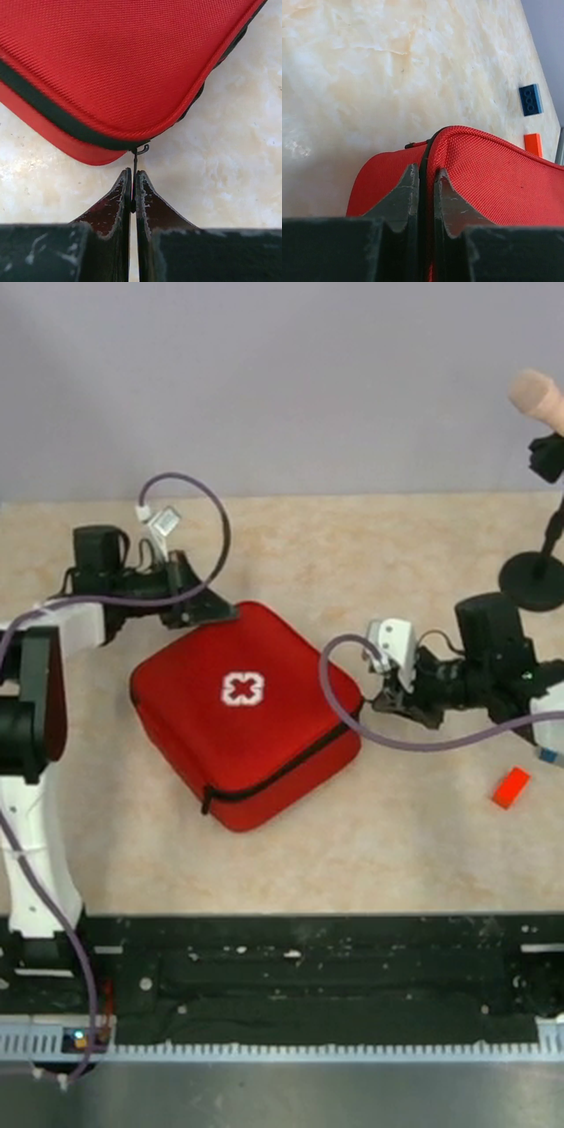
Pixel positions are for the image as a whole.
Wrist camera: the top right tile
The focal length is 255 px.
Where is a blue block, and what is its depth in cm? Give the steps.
Position in the image: (531, 99)
Endpoints: (527, 85), (533, 114)
Span in pixels = √((533 − 527)² + (114 − 85)²) = 30 px
Real span ≈ 6.4 cm
Distance from the camera = focal length × real span ÷ span in pixels = 255 × 6.4 ÷ 30 = 54.4 cm
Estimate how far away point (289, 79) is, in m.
0.174
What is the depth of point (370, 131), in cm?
22.2
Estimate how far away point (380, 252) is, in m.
0.031
